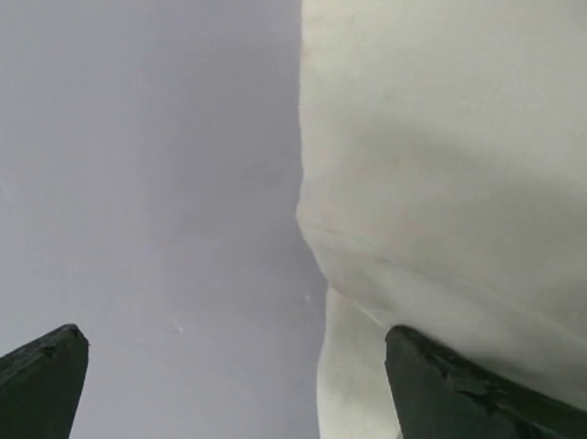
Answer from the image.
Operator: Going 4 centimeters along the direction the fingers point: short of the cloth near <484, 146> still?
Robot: No
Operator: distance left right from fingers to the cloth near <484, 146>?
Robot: Right 56 millimeters
